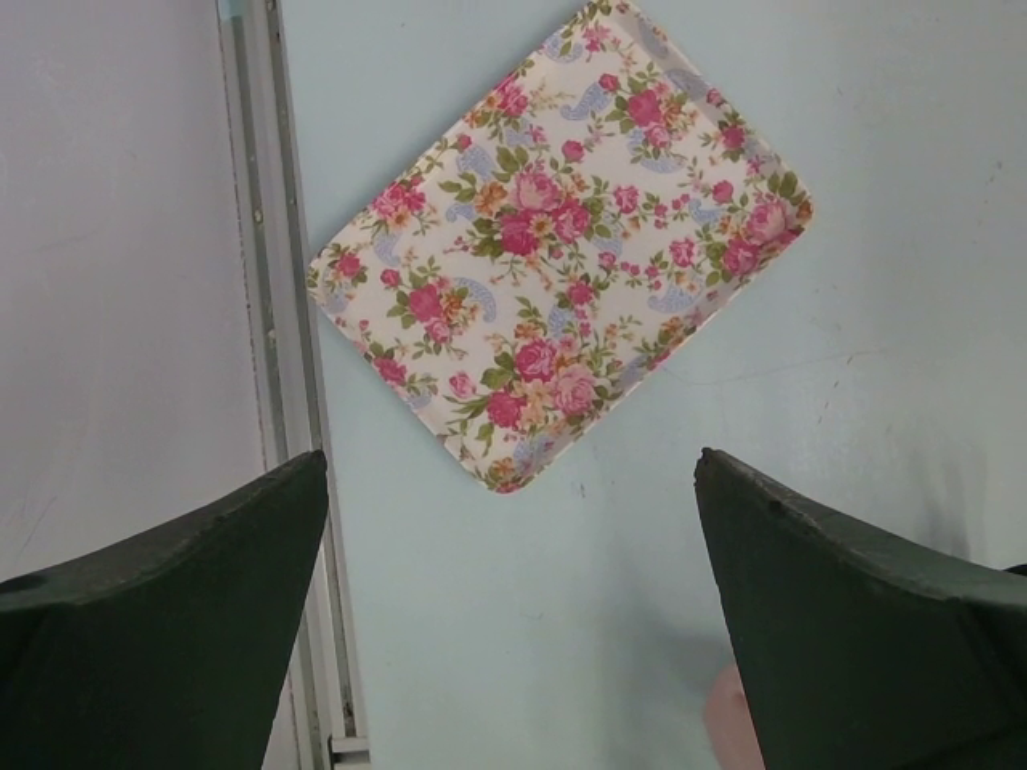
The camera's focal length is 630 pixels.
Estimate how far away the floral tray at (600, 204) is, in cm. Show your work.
Physical size ≈ 29.7 cm
Edge pixels: (397, 392), (720, 94)
Size in pixels = sqrt((720 - 397)^2 + (392 - 94)^2) = 439 px
Distance from the camera = focal length * physical size / size in pixels = 630 * 29.7 / 439 = 42.6 cm
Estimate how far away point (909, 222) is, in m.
0.43
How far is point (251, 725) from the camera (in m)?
0.11
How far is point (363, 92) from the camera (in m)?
0.44
